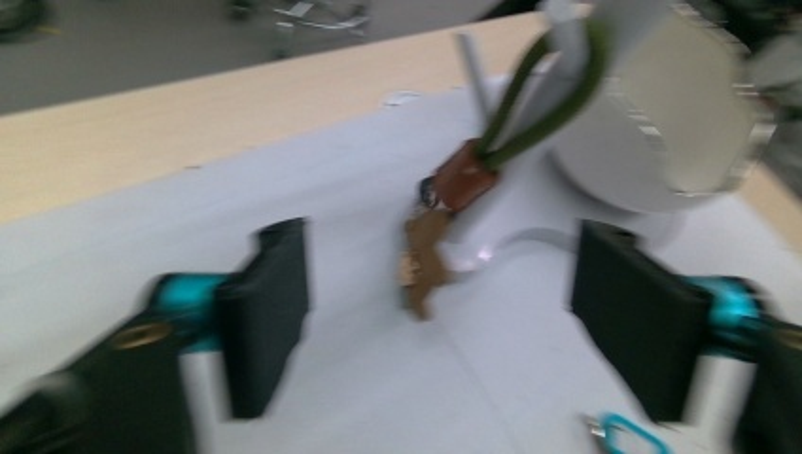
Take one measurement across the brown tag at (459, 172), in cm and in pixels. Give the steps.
Physical span: about 2.0 cm
Opposite edges: (449, 159), (477, 195)
Apparent span = sqrt((477 - 449)^2 + (195 - 159)^2) = 46 px
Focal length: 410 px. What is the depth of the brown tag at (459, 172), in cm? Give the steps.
Distance from the camera = focal length * physical span / apparent span = 410 * 2.0 / 46 = 17.8 cm
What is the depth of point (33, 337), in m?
0.170
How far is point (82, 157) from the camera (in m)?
0.222
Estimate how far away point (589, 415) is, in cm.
22.3
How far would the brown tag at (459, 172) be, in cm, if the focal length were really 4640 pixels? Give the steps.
Distance from the camera = focal length * physical span / apparent span = 4640 * 2.0 / 46 = 201.7 cm
